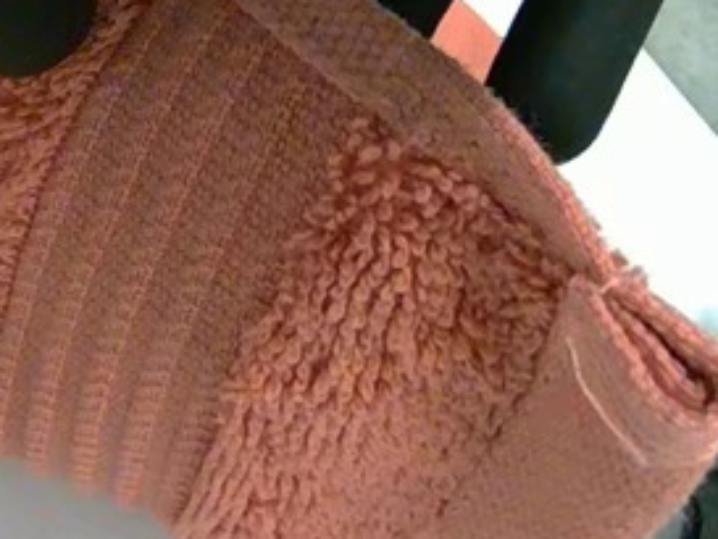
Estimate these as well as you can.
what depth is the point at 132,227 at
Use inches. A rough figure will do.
5 inches.

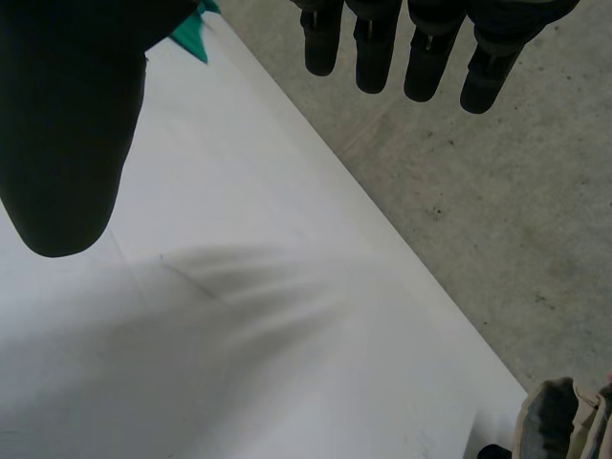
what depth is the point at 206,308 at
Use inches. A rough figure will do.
9 inches.

